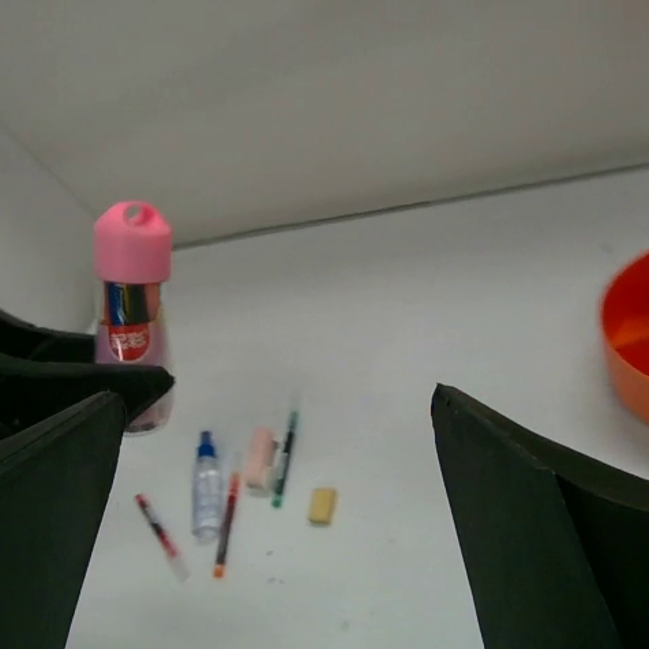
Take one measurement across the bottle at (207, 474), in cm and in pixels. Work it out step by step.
Physical size ~ 12.8 cm
Edges: (207, 431), (207, 541)
Size in pixels = 541 - 431 = 110 px
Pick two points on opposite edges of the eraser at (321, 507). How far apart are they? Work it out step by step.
Physical size ~ 3.5 cm
Edges: (319, 524), (325, 489)
Size in pixels = sqrt((325 - 319)**2 + (524 - 489)**2) = 36 px
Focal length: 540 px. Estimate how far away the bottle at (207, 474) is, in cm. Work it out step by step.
Distance = focal length * physical size / size in pixels = 540 * 12.8 / 110 = 62.8 cm
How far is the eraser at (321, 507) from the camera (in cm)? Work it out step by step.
Distance = focal length * physical size / size in pixels = 540 * 3.5 / 36 = 52.5 cm
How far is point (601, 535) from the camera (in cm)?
6.7
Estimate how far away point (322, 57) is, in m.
0.65
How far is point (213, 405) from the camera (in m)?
0.71
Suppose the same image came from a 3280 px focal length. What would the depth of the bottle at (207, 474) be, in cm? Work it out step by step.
Distance = focal length * physical size / size in pixels = 3280 * 12.8 / 110 = 381.7 cm
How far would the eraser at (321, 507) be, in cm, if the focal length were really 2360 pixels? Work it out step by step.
Distance = focal length * physical size / size in pixels = 2360 * 3.5 / 36 = 229.4 cm
